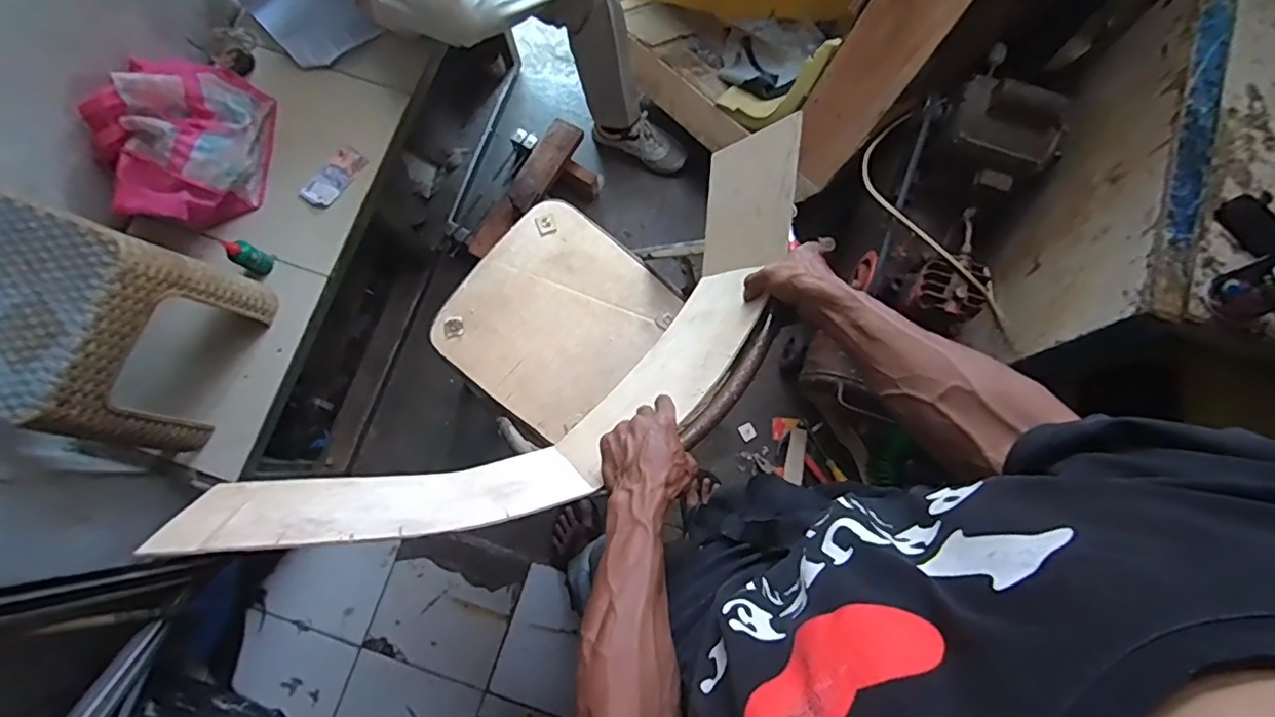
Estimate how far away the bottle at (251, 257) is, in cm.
106.8
